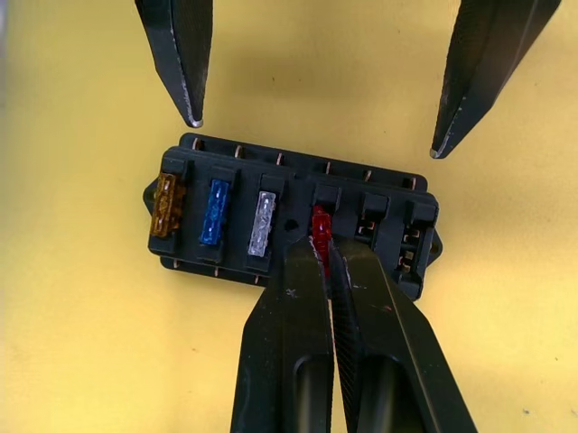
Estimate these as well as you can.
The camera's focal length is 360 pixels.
A string stretched from pixel (309, 336) to pixel (268, 326) would measure 8 mm.
The distance between the camera and pixel (309, 336) comes out to 60 mm.
From the lens, pixel (336, 30) is about 143 mm away.
The 3D distance between pixel (532, 410) and pixel (336, 30) comes to 167 mm.
From where the picture was taken, pixel (358, 86) is about 143 mm away.
Compared with pixel (268, 326), pixel (432, 265) is farther from the lens by 78 mm.
The camera is separated from pixel (532, 410) by 140 mm.
The camera is separated from pixel (518, 175) by 143 mm.
